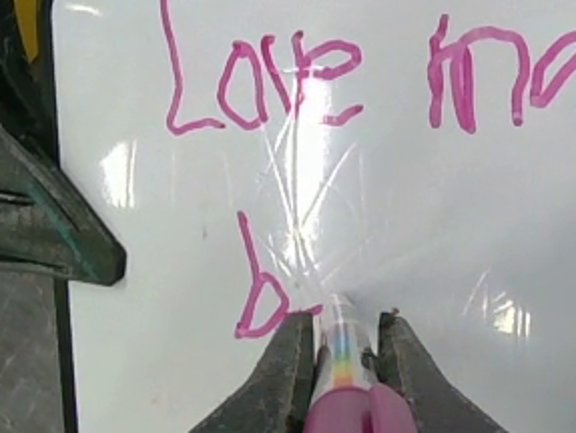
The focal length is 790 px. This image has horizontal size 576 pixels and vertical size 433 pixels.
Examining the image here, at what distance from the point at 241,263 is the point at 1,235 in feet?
0.278

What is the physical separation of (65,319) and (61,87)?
0.257 feet

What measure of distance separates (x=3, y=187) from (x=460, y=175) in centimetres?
14.8

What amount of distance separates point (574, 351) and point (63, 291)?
0.169m

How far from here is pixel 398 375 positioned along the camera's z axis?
0.363 ft

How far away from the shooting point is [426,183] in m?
0.204

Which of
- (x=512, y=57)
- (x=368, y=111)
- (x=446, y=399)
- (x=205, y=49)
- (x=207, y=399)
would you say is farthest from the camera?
(x=207, y=399)

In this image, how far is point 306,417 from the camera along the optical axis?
0.099 meters

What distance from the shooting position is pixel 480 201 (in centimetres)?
19.8

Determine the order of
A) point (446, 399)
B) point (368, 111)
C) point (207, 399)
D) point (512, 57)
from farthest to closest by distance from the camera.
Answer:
point (207, 399)
point (368, 111)
point (512, 57)
point (446, 399)

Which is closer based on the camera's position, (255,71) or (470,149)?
(470,149)

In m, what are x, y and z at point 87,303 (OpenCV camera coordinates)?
(-0.066, 0.029, 0.268)

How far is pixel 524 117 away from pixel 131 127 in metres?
0.120

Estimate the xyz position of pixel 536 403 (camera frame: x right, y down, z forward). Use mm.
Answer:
(65, 49, 198)

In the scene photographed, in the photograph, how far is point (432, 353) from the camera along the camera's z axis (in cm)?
21.0

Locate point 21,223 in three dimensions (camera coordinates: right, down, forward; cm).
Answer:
(-8.5, 0.2, 26.0)

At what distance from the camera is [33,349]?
38.2cm

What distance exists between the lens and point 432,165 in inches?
7.97

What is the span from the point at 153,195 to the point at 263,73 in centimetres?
5.4

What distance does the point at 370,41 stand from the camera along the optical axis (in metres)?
0.205

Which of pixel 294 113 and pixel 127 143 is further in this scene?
pixel 127 143

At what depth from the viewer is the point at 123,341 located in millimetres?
263
